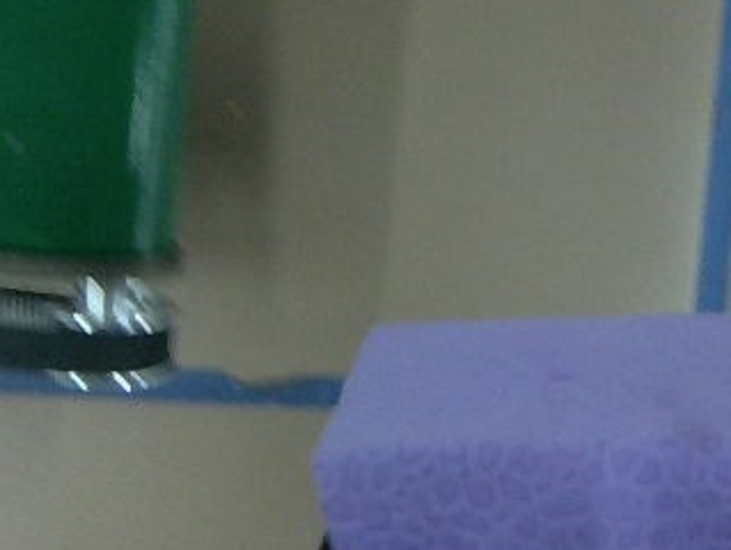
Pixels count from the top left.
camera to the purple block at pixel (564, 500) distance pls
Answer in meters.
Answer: 0.124 m
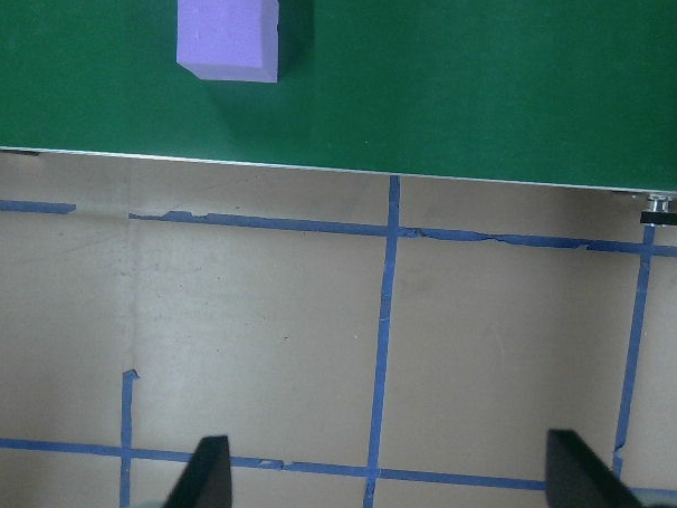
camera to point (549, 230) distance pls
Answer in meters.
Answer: 0.486 m
